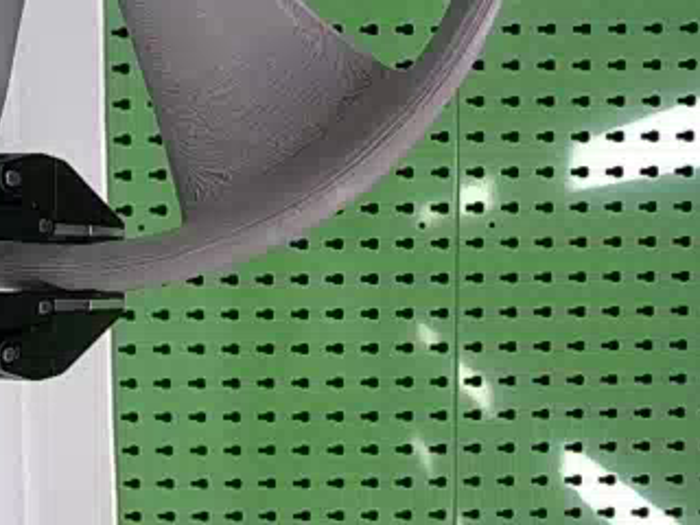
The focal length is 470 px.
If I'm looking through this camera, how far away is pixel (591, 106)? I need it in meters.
0.699 m
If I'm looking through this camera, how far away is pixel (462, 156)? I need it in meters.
0.686 m
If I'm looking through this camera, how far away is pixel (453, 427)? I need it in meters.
0.701 m
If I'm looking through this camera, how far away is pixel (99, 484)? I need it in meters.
0.621 m
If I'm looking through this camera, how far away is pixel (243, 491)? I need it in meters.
0.678 m
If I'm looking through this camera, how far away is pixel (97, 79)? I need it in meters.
0.620 m
